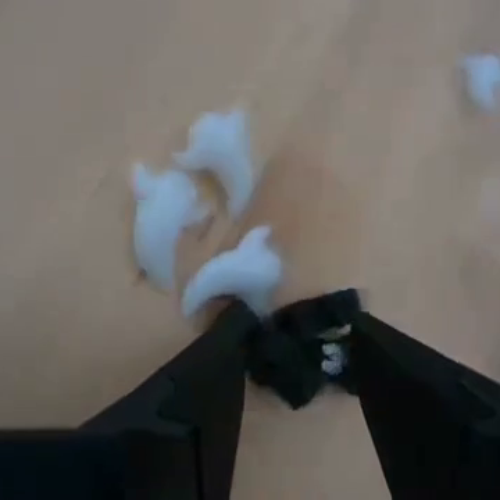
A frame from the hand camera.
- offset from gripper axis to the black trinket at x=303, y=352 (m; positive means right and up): [+0.002, -0.015]
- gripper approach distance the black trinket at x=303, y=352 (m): 0.015
